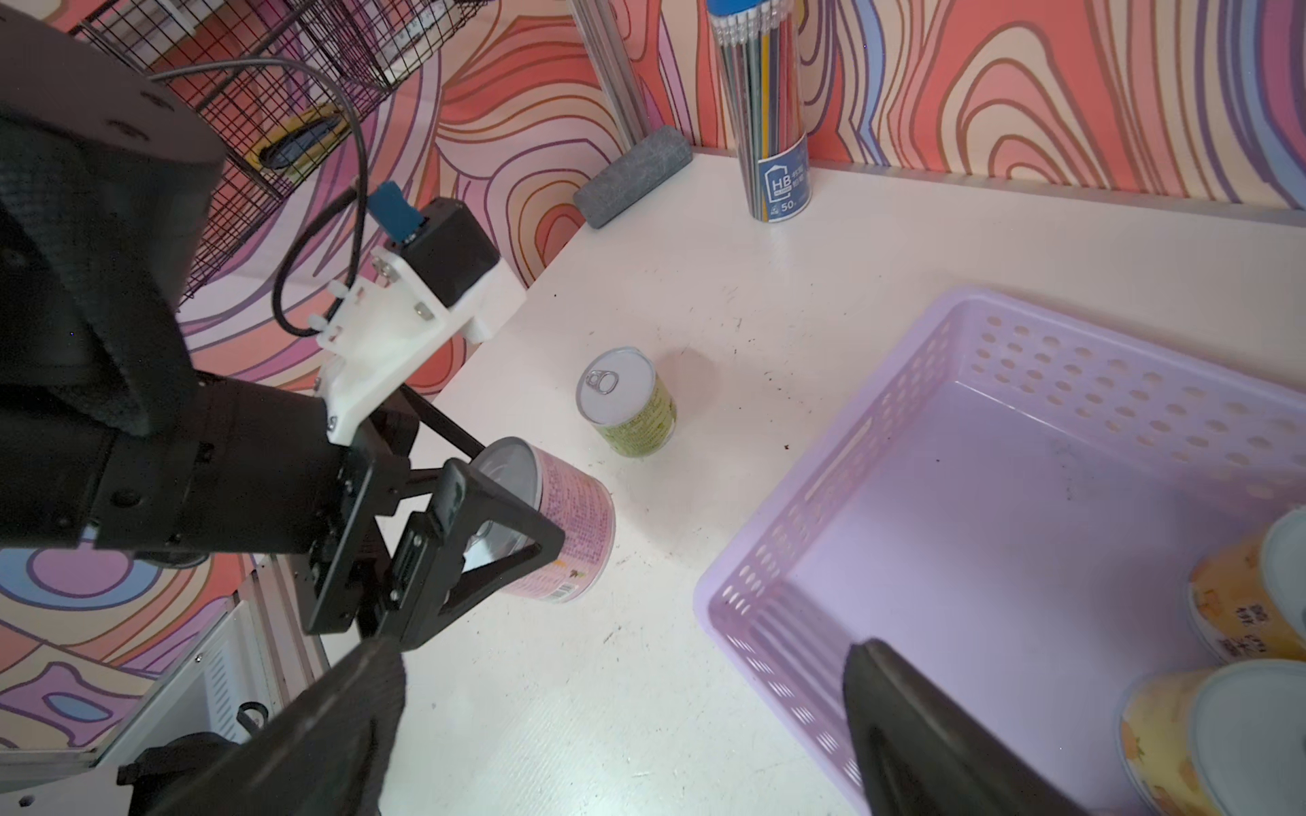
is the green-labelled can @ <623, 398> over 100 mm wide
Reply YES or NO.
NO
The green-labelled can @ <623, 398>: how long? Reply in plain English.
Along its longest axis, the green-labelled can @ <623, 398> measures 96 mm.
From this vantage point, how far off is the lavender basket @ <1004, 508>? Reply in plain English.
In camera coordinates, the lavender basket @ <1004, 508> has a depth of 294 mm.
